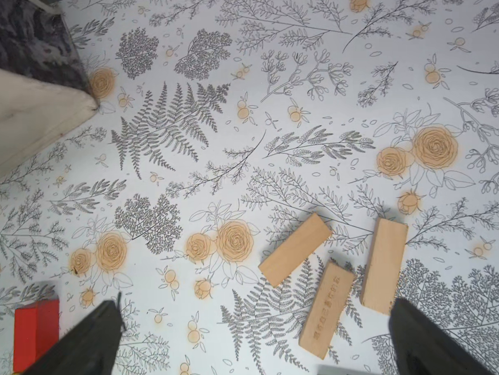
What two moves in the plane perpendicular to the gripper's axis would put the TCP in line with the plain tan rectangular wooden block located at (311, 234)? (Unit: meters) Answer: Move the gripper 0.057 m to the right and 0.095 m down.
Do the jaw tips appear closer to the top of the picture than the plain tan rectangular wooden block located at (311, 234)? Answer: No.
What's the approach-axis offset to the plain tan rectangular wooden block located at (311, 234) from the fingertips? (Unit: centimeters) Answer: That'd be 14.7 cm.
